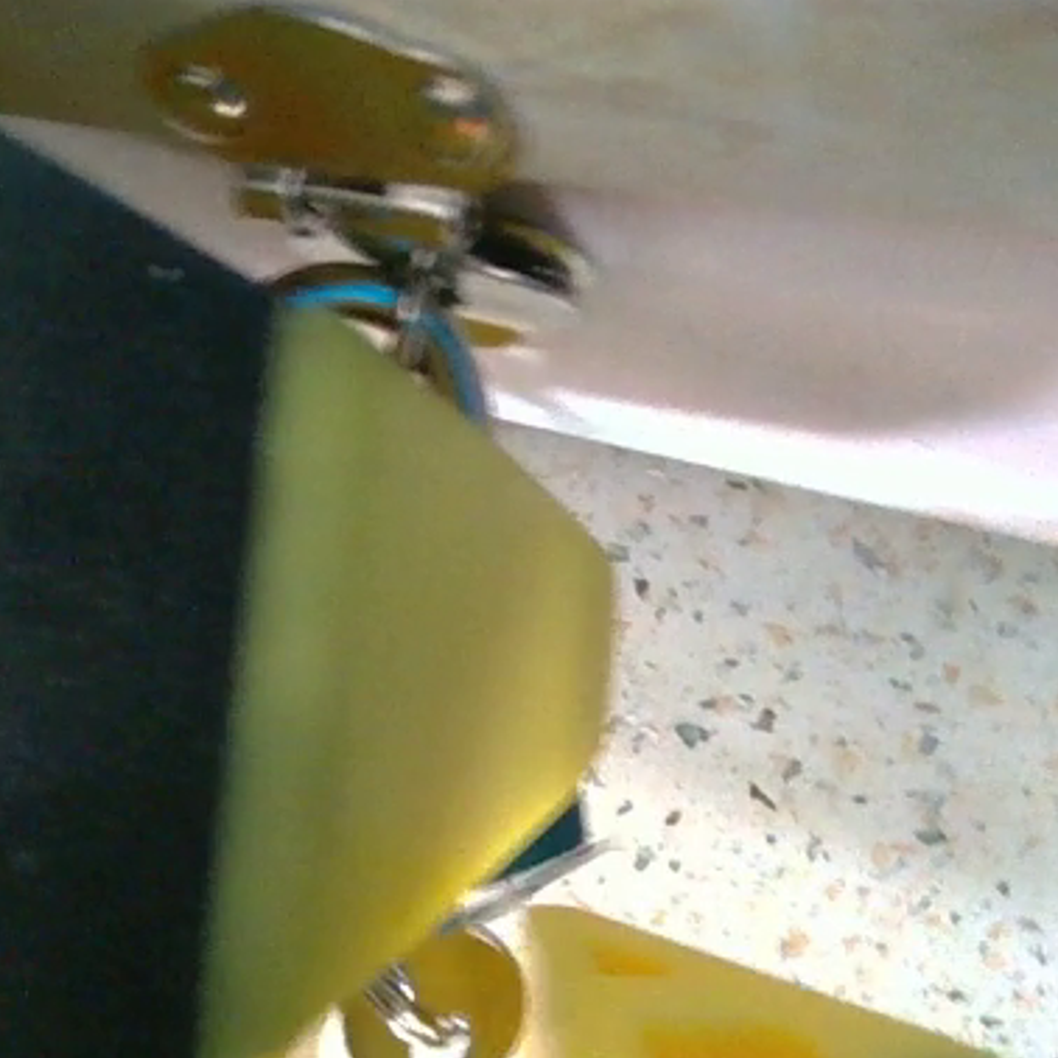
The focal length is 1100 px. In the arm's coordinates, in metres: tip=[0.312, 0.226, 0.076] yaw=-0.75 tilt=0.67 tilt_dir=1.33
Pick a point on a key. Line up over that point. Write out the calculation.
Key: pixel (429, 1042)
Spot straight below the gripper: (584, 848)
Gap right in the picture ≈ 0.004 m
Gap up in the picture ≈ -0.003 m
Picture right, in the arm's axes = (cos(yaw), sin(yaw)) = (cos(-0.75), sin(-0.75)) = (0.732, -0.682)
Picture up, in the arm's axes = (-sin(yaw), cos(yaw)) = (0.682, 0.732)
Move = gap right · picture right + gap up · picture up = 0.004 · (0.732, -0.682) + (-0.003) · (0.682, 0.732) = (0.001, -0.005) m
Target = tip + move = (0.312, 0.226) + (0.001, -0.005) = (0.313, 0.221) m
Distance to move = √(0.001² + (-0.005)²) = 0.005 m
Lined up to begin with (within 0.02 m)? 0.005 < 0.02, so yes
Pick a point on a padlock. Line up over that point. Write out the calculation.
Padlock: pixel (460, 236)
Spot straight below the gripper: (584, 848)
Gap right in the picture ≈ 0.012 m (measured parallel to the ground, though from here the point appears left of the landing spot)
Gap up in the picture ≈ 0.055 m
Picture right, in the arm's axes = (cos(yaw), sin(yaw)) = (cos(-0.75), sin(-0.75)) = (0.732, -0.682)
Picture up, in the arm's axes = (-sin(yaw), cos(yaw)) = (0.682, 0.732)
Move = gap right · picture right + gap up · picture up = 0.012 · (0.732, -0.682) + 0.055 · (0.682, 0.732) = (0.046, 0.032) m
Target = tip + move = (0.312, 0.226) + (0.046, 0.032) = (0.358, 0.258) m
Distance to move = √(0.046² + 0.032²) = 0.056 m
Lined up to begin with (within 0.02 m)? 0.056 ≥ 0.02, so no
